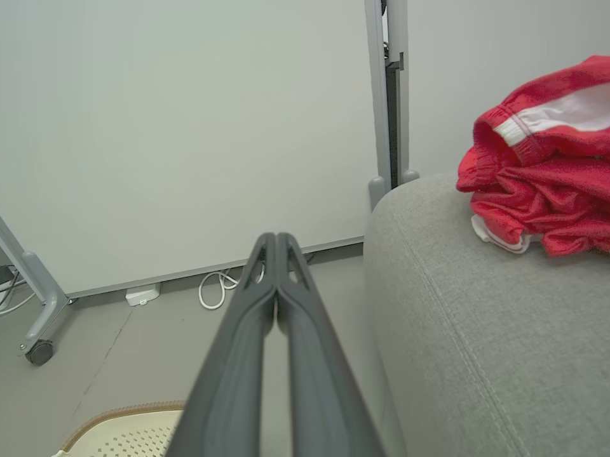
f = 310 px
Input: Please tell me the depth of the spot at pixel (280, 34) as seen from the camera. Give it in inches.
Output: 23.5
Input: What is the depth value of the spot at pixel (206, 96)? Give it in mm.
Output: 640
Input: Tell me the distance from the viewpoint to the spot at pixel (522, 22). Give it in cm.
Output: 62.5
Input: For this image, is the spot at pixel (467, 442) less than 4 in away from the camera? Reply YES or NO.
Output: NO
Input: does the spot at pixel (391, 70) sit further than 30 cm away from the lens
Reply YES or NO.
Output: YES
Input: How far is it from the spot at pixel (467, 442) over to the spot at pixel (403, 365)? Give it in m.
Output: 0.119
